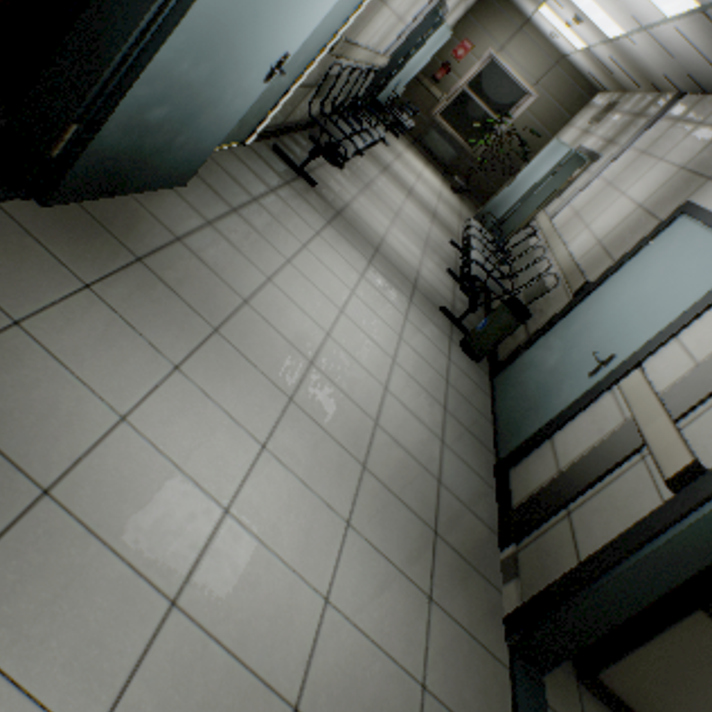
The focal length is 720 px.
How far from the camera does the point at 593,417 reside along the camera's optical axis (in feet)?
14.5

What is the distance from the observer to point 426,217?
10.1m

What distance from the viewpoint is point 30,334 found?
8.28 feet

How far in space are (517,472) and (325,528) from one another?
80.9 inches

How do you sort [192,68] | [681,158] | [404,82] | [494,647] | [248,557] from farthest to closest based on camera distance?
[404,82] → [681,158] → [494,647] → [192,68] → [248,557]

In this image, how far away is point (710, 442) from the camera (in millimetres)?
3369

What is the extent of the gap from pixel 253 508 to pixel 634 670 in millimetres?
2142

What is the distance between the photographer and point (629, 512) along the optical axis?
11.4ft

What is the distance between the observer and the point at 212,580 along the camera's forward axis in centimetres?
237

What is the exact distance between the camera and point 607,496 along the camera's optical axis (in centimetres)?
372

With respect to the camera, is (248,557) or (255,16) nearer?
(248,557)

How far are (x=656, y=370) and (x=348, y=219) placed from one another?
3.46 metres

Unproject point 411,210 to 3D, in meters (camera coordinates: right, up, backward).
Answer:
(0.73, 1.97, -9.55)

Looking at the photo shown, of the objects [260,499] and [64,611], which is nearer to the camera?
[64,611]

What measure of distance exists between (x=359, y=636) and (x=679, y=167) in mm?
5671

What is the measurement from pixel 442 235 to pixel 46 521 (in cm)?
845

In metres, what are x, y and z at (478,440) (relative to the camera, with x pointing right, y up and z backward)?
(0.86, -0.58, -5.15)

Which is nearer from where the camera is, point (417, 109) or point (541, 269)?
point (541, 269)

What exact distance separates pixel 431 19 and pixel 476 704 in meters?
10.3

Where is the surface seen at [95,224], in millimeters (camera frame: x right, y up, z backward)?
(-1237, 636, -3367)

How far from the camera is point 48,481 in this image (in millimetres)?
2154

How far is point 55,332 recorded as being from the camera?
8.62 feet

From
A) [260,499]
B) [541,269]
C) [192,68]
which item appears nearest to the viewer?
[260,499]
